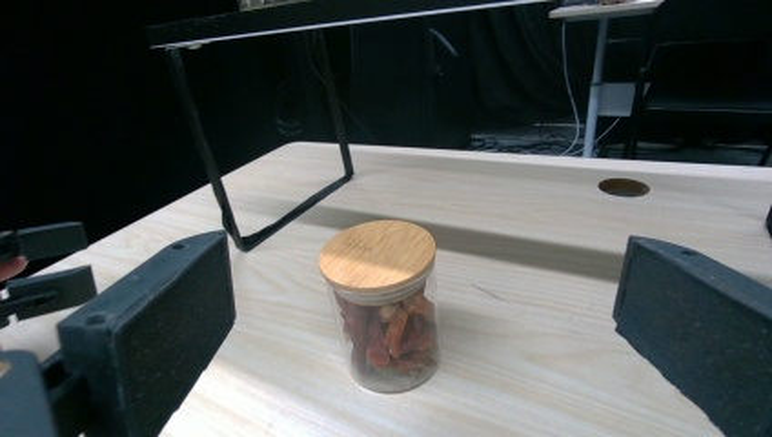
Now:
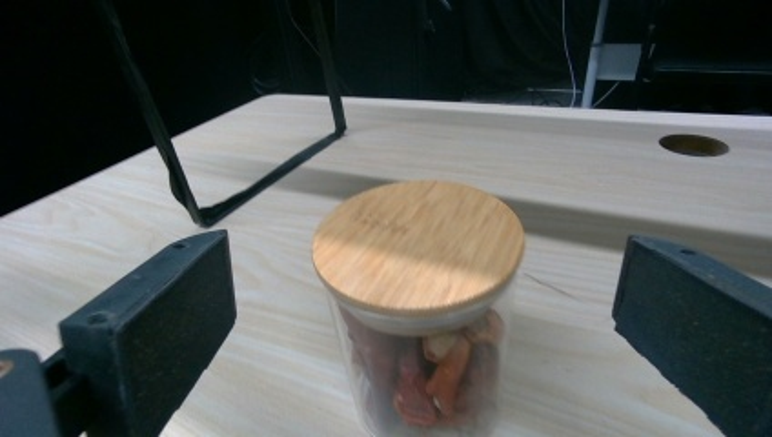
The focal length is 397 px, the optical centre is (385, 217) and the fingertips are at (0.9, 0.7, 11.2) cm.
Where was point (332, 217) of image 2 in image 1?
[331, 242]
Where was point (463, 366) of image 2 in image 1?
[403, 327]
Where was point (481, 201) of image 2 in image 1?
[417, 232]
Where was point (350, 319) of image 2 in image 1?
[340, 300]
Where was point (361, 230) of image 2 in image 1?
[347, 249]
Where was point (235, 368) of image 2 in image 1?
[269, 344]
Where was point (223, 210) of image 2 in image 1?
[258, 238]
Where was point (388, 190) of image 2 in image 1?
[366, 226]
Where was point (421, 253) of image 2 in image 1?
[377, 261]
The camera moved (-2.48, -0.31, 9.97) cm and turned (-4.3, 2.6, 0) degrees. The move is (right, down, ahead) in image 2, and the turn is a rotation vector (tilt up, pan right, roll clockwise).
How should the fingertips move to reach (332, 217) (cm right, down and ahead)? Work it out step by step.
Match in image 1: (331, 242)
Lens distortion: small
Without the rotation = (331, 242) rotated by (4.3, -2.6, 0) degrees = (313, 212)
Shift in x = 313 − 332 = -19 px
Pixels from centre = 313 − 385 = -72 px
Depth = (focal length × move right − pixels from centre × move ahead) / shift = (397 × (-2.48) − (-72) × 9.97) / (-19) = (-984.56 − (-717.84)) / (-19) = -266.72 / (-19) = 14.0 cm
Right of the camera = (x − centre x) × depth / focal length = (332 − 385) × 14.0 / 397 = -1.9 cm
Down from the camera = (y − centre y) × depth / focal length = (217 − 217) × 14.0 / 397 = 0.0 cm
Offset = (right, down, depth) − fingertips = (-1.9, 0.0, 14.0) − (0.9, 0.7, 11.2) = (-2.8, -0.7, 2.8) cm
Between the fingers? no
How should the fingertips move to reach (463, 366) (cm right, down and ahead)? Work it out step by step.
Match in image 1: (403, 327)
Lens distortion: small
Without the rotation = (403, 327) rotated by (4.3, -2.6, 0) degrees = (385, 295)
Shift in x = 385 − 463 = -78 px
Pixels from centre = 385 − 385 = 0 px
Depth = (focal length × move right − pixels from centre × move ahead) / shift = (397 × (-2.48) − 0 × 9.97) / (-78) = (-984.56 − 0) / (-78) = -984.56 / (-78) = 12.6 cm
Right of the camera = (x − centre x) × depth / focal length = (463 − 385) × 12.6 / 397 = 2.5 cm
Down from the camera = (y − centre y) × depth / focal length = (366 − 217) × 12.6 / 397 = 4.7 cm
Offset = (right, down, depth) − fingertips = (2.5, 4.7, 12.6) − (0.9, 0.7, 11.2) = (1.6, 4.0, 1.4) cm
Between the fingers? no
